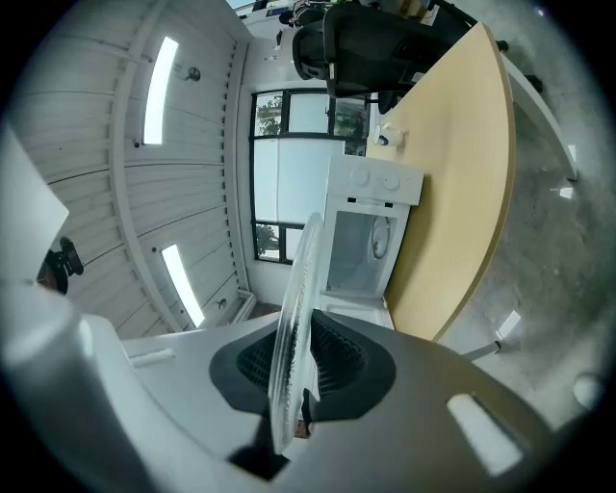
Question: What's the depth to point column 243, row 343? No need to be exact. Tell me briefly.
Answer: The distance from the camera to point column 243, row 343 is 0.06 meters.

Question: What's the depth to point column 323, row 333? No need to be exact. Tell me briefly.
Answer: The distance from the camera to point column 323, row 333 is 0.08 meters.

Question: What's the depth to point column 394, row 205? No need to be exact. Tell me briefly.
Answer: The distance from the camera to point column 394, row 205 is 0.35 meters.

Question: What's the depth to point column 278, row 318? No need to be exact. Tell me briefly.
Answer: The distance from the camera to point column 278, row 318 is 0.09 meters.

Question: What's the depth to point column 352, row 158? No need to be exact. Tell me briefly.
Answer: The distance from the camera to point column 352, row 158 is 0.29 meters.

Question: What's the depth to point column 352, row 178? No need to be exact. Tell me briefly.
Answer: The distance from the camera to point column 352, row 178 is 0.31 meters.

